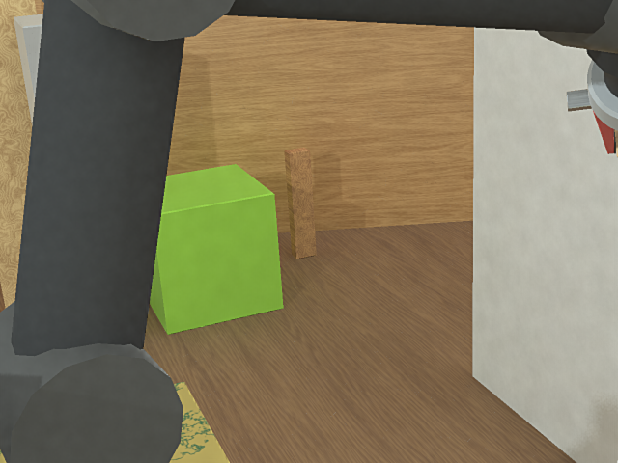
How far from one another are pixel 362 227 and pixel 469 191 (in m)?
0.440

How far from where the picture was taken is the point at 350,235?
3.429 meters

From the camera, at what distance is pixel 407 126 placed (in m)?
3.367

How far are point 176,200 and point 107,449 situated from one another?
2.217 metres

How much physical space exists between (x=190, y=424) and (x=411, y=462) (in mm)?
1351

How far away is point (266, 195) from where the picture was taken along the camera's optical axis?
2706 mm

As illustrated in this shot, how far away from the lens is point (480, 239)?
2.207m

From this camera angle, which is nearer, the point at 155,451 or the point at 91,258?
the point at 91,258

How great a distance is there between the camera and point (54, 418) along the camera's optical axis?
49.3 cm

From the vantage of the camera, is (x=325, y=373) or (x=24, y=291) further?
(x=325, y=373)

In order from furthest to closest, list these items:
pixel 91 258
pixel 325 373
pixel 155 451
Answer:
pixel 325 373 → pixel 155 451 → pixel 91 258

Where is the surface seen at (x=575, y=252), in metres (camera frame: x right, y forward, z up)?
(0.557, 1.854, -0.043)

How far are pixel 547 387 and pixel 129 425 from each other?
66.30 inches

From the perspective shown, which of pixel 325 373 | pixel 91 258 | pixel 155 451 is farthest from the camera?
pixel 325 373

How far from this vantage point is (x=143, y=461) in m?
0.531

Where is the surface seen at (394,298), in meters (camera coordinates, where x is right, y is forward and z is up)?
(0.276, 2.873, -0.217)

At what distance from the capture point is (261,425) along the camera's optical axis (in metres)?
2.221

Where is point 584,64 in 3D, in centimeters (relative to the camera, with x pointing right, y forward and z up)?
(53.3, 171.8, 32.4)

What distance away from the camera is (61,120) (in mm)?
482

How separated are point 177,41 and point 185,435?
1.289 ft

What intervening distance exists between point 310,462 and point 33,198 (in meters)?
1.666

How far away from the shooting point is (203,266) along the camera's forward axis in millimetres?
2697
